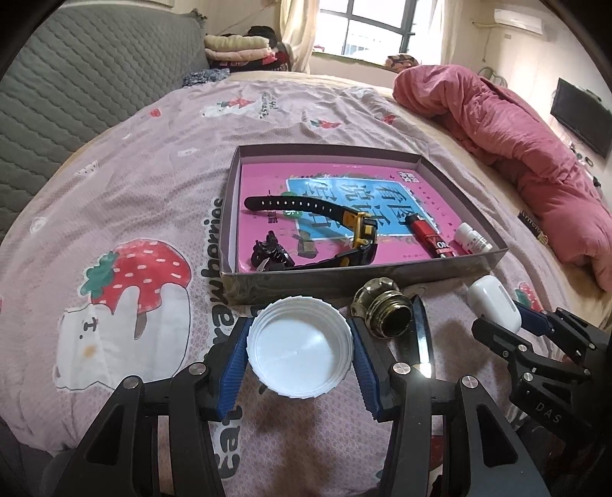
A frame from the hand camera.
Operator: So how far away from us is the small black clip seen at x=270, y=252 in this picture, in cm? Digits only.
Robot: 18.3
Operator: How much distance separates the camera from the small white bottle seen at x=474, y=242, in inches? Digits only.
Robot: 8.2
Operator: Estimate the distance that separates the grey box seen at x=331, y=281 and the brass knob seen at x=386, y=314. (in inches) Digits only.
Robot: 1.8
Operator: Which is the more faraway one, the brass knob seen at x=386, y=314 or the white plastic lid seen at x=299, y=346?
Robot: brass knob
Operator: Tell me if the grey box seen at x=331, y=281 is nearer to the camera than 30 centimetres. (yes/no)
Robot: Yes
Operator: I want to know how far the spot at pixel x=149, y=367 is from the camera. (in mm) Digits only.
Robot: 129
